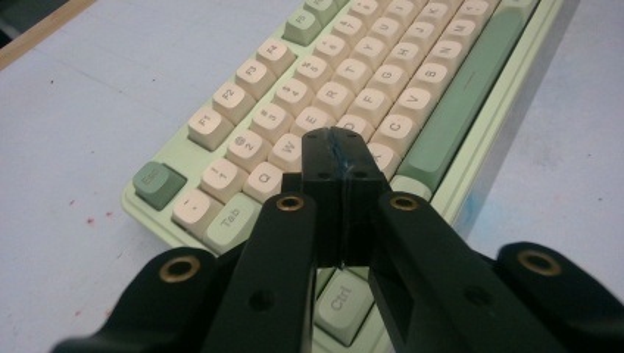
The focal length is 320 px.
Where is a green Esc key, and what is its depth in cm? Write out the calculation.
Position in the image: (159, 183)
Edges: (143, 198), (169, 168)
Size in the image = √((169 − 143)² + (198 − 168)²) = 40 px
Physical size ≈ 1.8 cm
Distance = focal length × physical size / size in the image = 320 × 1.8 / 40 = 14.4 cm
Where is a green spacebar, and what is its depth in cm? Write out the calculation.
Position in the image: (427, 159)
Edges: (449, 86), (480, 105)
Size in the image = √((480 − 449)² + (105 − 86)²) = 36 px
Physical size ≈ 1.7 cm
Distance = focal length × physical size / size in the image = 320 × 1.7 / 36 = 15.1 cm
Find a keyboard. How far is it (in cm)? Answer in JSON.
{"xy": [403, 71], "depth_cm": 16.4}
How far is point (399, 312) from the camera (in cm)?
6.9
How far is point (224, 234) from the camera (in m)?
0.133
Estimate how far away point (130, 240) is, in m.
0.178
